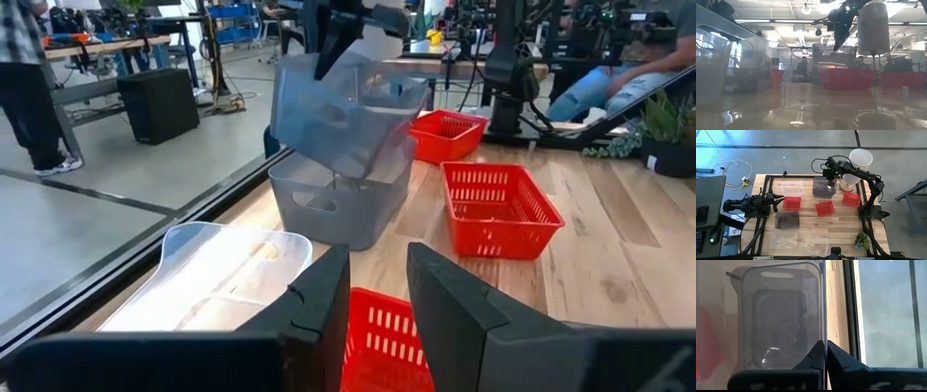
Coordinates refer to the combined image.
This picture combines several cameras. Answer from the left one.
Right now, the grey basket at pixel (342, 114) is 9.9 in from the gripper tips.
